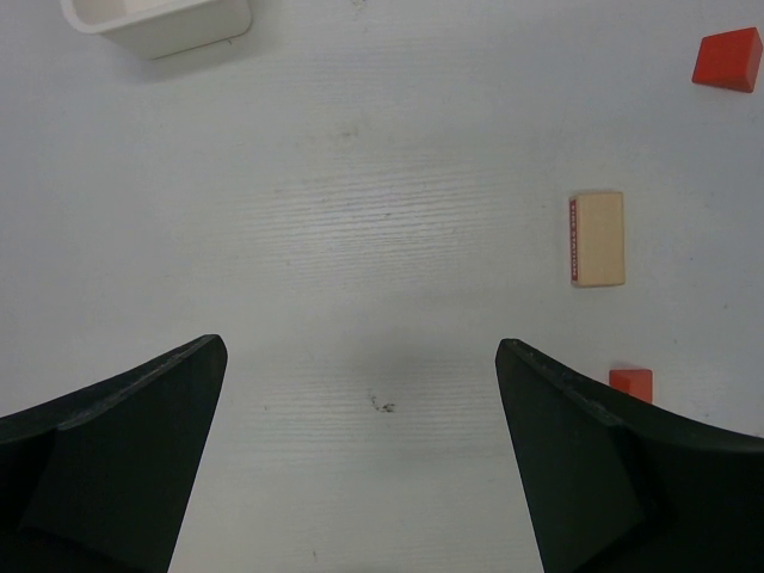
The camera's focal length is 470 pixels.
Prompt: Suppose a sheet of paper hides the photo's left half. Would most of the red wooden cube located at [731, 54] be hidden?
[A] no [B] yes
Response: [A] no

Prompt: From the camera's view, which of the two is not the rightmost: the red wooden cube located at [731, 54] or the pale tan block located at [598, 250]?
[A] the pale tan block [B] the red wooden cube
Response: [A] the pale tan block

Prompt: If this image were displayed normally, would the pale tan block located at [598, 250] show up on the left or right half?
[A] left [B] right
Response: [B] right

